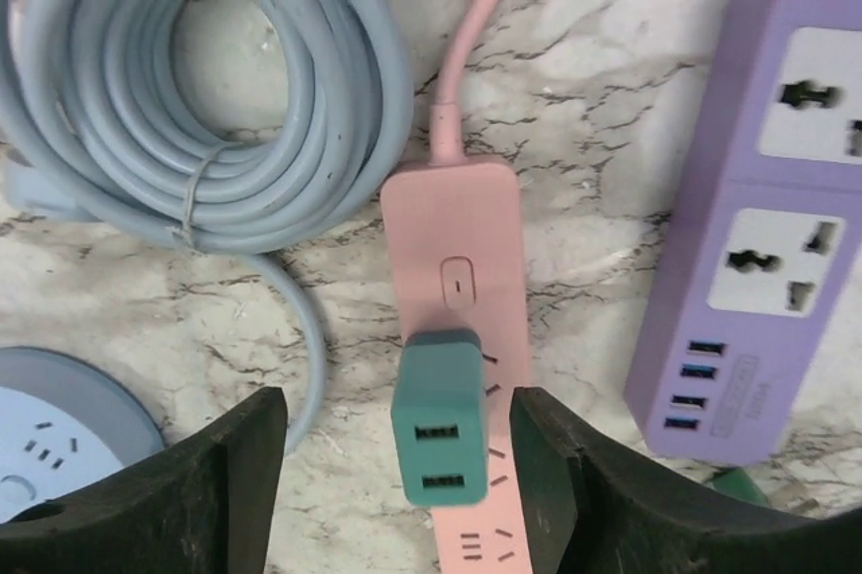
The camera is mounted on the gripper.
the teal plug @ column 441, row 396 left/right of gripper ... right
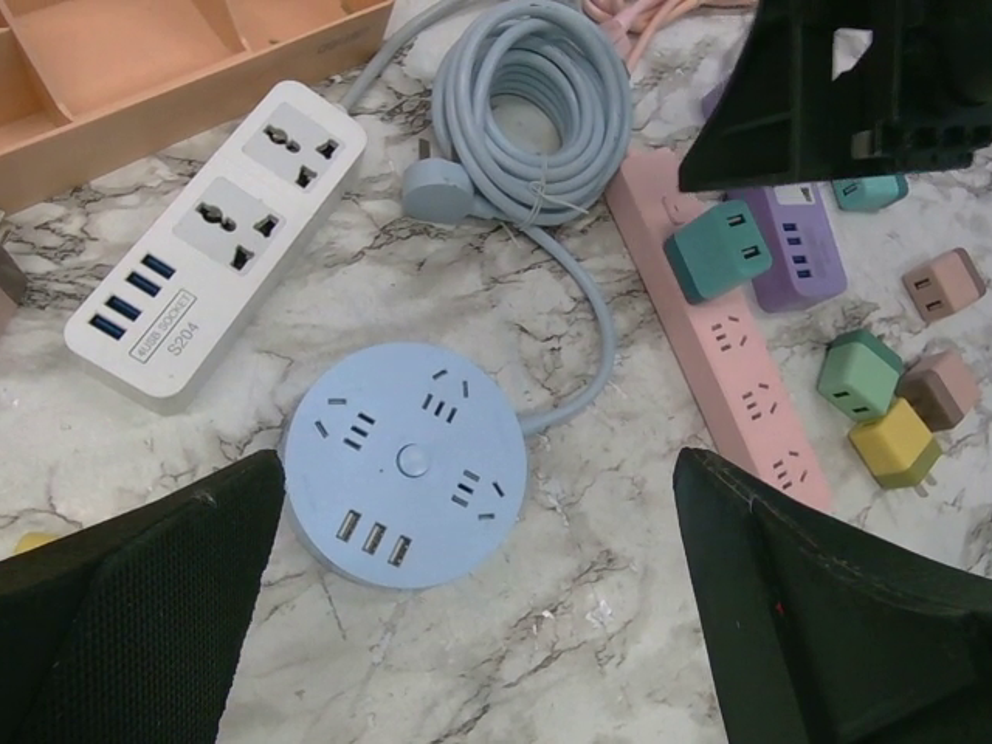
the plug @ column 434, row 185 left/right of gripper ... left
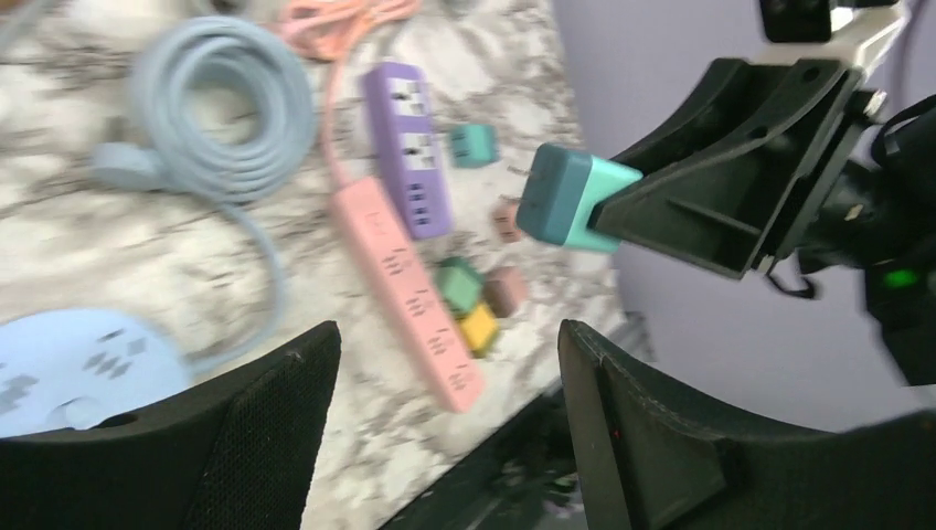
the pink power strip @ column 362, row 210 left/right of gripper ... left
